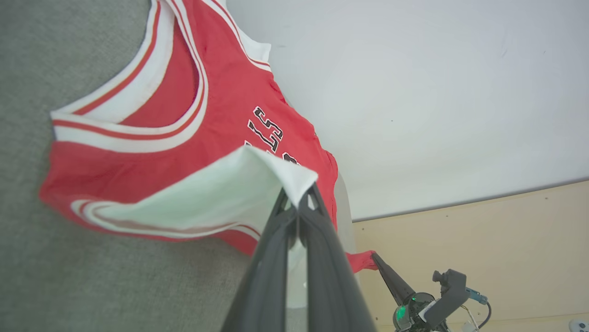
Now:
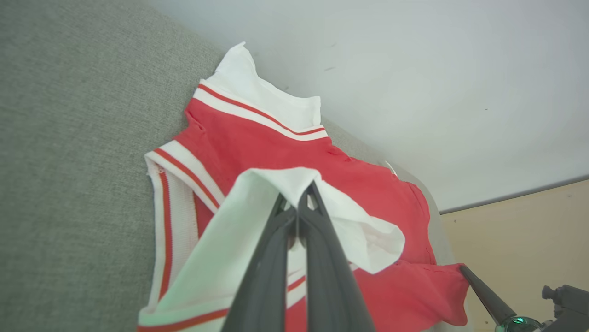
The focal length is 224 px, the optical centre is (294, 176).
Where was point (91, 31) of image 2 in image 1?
out of view
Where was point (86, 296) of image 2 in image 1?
[95, 54]
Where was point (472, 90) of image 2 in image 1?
[385, 106]
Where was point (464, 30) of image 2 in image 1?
[382, 54]
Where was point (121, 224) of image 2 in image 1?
[123, 36]
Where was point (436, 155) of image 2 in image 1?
[357, 159]
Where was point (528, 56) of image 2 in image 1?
[423, 88]
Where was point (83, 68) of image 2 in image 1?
out of view
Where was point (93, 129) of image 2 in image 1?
out of view
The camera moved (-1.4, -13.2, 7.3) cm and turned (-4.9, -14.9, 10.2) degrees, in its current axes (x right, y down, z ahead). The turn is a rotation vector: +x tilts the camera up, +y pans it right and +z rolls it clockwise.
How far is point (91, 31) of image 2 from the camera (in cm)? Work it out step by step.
In image 1: out of view, so can't triangulate
Depth ≈ 15.2 cm
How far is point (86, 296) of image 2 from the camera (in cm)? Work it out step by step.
In image 1: (95, 54)
Lens distortion: too large to triangulate
Depth ≈ 9.8 cm
